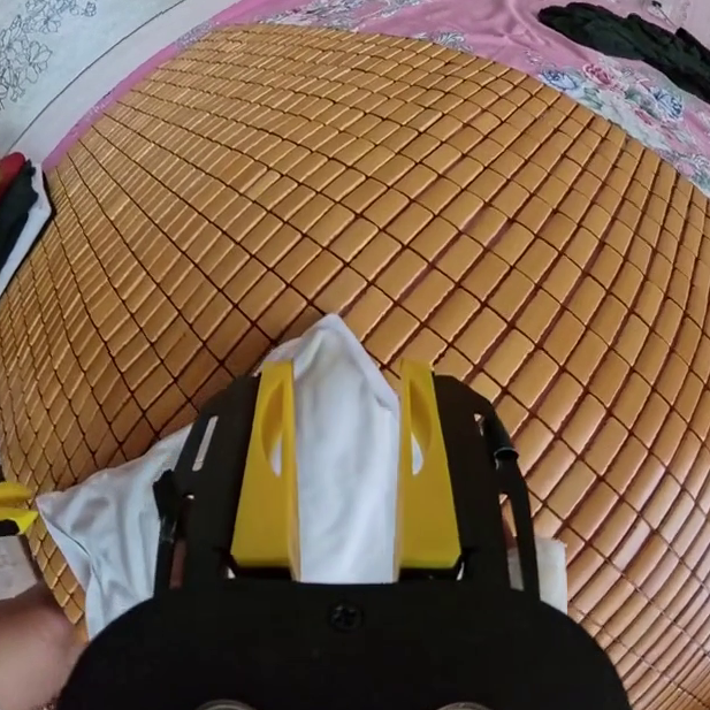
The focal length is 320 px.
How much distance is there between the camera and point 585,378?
0.202m

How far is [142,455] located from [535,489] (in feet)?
1.036

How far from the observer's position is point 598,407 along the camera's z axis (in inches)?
7.68

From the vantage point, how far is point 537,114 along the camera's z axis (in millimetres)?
281

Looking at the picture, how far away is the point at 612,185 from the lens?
243 millimetres

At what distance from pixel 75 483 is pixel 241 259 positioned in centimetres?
29.0

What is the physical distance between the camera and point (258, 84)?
380 millimetres

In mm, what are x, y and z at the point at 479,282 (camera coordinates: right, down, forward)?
(96, -56, 235)

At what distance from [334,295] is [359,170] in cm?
13.7

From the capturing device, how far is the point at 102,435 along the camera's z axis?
9.91 inches

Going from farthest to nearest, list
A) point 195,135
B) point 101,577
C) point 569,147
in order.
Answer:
1. point 195,135
2. point 569,147
3. point 101,577

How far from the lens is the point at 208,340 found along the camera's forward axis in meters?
0.258

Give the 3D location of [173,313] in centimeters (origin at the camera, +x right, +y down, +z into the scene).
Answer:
(-17.1, -4.0, 27.5)

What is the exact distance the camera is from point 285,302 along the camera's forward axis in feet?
0.836

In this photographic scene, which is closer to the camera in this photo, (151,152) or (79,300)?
(79,300)

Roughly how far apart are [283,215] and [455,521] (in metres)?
0.288

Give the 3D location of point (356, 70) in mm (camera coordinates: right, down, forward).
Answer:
(4, -397, 350)

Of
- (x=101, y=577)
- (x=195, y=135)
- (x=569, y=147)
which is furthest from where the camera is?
(x=195, y=135)

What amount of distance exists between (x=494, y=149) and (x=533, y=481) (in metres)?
0.304

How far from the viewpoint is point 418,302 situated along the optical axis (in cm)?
23.8

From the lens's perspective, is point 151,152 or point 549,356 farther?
point 151,152
